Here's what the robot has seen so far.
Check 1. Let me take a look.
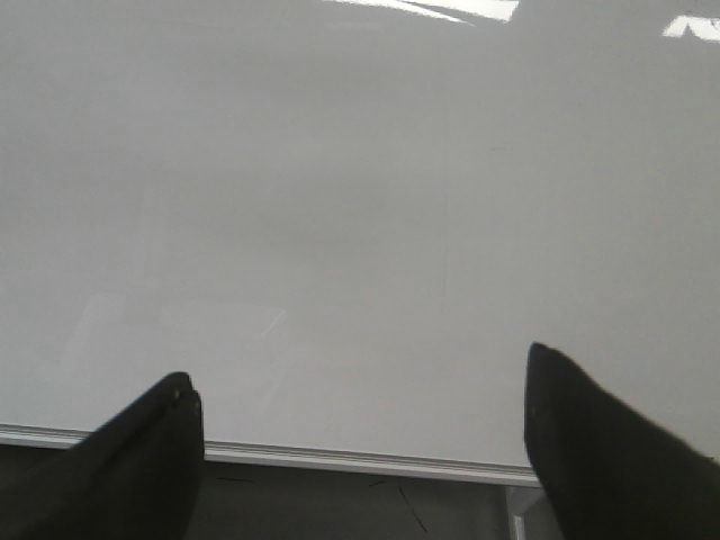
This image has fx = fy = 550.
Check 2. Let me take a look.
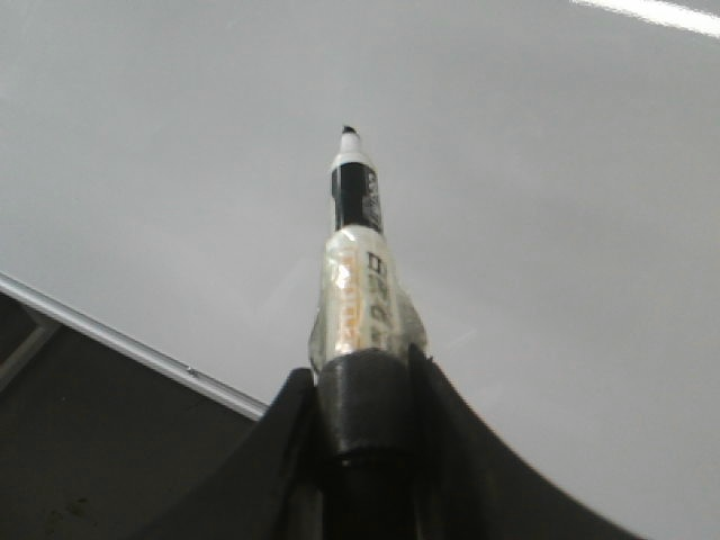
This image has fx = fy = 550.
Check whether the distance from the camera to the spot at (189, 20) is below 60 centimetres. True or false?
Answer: true
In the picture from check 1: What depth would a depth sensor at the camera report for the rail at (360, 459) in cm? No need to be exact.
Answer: Roughly 44 centimetres.
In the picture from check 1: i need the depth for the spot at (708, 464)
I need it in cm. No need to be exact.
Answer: The depth is 8 centimetres.
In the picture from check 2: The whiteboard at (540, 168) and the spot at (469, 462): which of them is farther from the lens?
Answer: The whiteboard at (540, 168).
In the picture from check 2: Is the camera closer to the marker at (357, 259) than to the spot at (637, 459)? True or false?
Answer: true
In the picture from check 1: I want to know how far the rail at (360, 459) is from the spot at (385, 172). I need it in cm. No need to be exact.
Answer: It's about 23 centimetres.
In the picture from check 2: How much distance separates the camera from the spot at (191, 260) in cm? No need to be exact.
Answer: Maybe 39 centimetres.
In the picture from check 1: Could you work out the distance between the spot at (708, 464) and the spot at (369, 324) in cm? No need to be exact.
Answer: They're about 32 centimetres apart.
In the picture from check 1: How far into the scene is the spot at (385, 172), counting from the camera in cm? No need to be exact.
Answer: Around 35 centimetres.
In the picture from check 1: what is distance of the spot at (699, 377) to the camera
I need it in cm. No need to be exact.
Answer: It's 40 centimetres away.
